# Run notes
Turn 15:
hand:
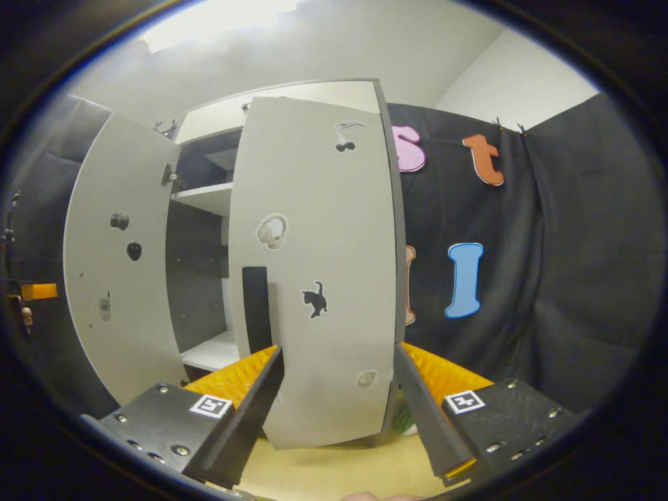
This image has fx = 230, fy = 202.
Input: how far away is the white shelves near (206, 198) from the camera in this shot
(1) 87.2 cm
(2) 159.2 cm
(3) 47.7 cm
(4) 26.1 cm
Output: 3
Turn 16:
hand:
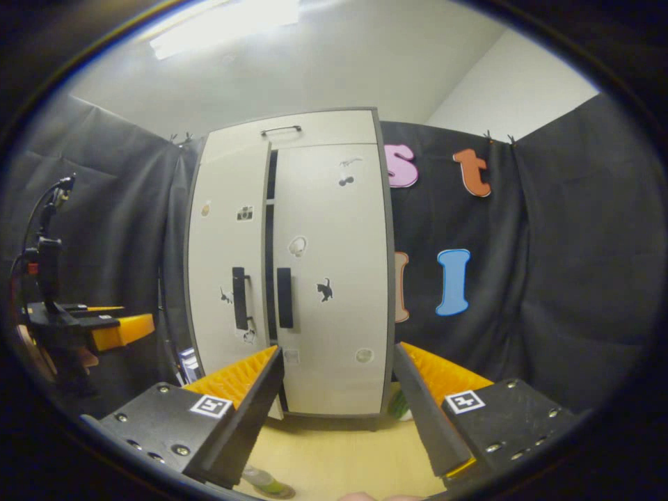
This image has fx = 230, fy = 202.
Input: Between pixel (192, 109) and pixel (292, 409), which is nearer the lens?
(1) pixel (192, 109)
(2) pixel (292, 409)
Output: 2
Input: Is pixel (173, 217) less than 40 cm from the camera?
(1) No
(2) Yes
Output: 1
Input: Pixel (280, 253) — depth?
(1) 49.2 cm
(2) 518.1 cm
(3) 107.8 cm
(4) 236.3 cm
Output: 1
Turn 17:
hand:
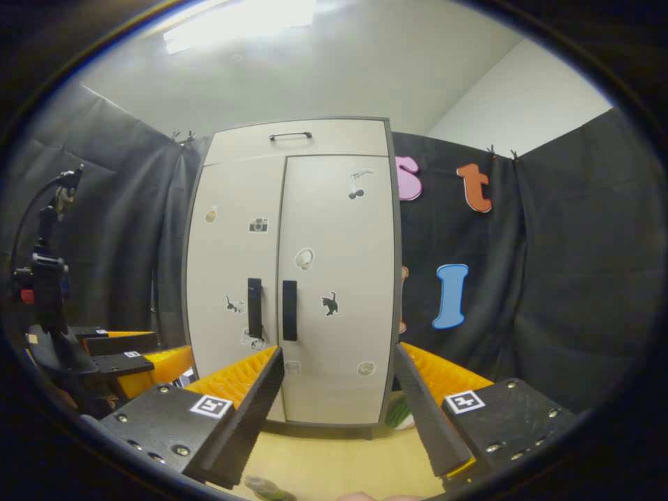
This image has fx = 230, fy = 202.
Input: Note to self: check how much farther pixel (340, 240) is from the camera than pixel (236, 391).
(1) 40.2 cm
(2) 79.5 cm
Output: 1
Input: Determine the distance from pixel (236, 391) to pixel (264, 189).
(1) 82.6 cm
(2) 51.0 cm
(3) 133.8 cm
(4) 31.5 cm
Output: 2
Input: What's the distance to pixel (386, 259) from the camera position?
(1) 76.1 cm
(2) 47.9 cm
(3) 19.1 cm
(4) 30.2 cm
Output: 2
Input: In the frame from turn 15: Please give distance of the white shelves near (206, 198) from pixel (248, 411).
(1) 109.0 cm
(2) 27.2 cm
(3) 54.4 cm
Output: 3
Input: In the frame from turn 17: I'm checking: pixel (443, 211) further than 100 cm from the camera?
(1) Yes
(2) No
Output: 2
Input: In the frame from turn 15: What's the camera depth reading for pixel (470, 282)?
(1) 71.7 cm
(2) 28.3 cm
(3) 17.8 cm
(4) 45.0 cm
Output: 1
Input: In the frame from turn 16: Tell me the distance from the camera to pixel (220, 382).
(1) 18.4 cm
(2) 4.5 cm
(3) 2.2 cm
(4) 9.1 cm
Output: 4
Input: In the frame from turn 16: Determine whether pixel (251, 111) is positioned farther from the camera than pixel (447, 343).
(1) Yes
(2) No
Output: 1
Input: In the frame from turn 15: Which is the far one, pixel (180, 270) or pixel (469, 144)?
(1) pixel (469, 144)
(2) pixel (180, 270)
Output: 1
